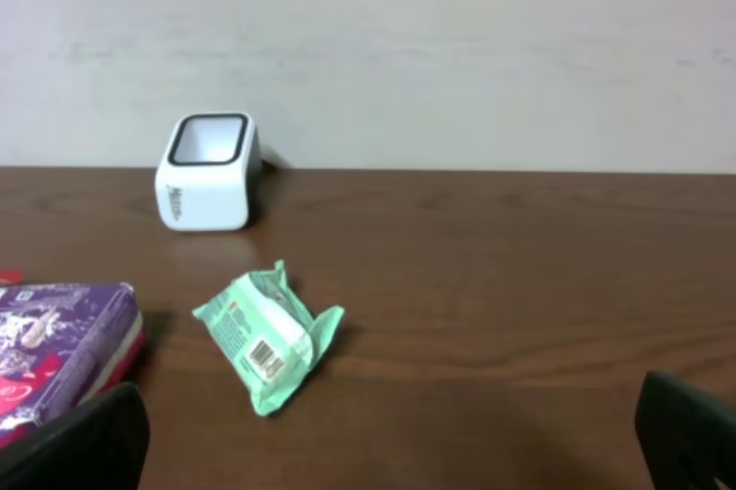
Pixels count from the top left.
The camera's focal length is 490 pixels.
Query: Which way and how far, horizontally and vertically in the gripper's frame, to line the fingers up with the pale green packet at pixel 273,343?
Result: 6.8 centimeters to the left, then 11.1 centimeters down
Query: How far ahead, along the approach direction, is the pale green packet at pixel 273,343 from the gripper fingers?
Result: 18.0 centimeters
